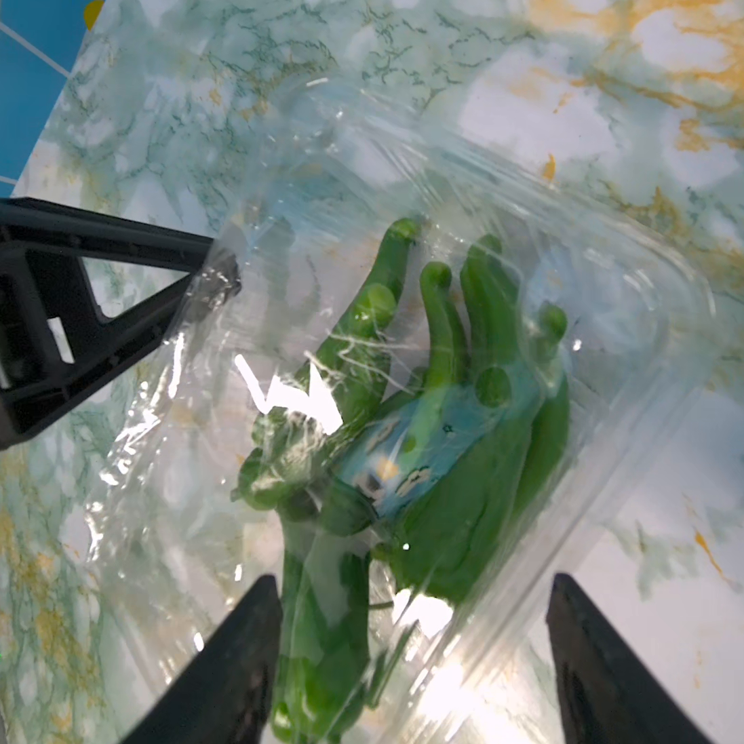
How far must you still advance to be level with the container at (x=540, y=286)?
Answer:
Along the tool axis, the container at (x=540, y=286) sits beyond the tool tip by 9.0 centimeters.
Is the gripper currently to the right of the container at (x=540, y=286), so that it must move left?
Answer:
No.
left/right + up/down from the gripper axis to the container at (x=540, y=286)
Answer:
To line the gripper up with the container at (x=540, y=286) in its own frame, it should move 4.8 centimeters right and 3.2 centimeters up.
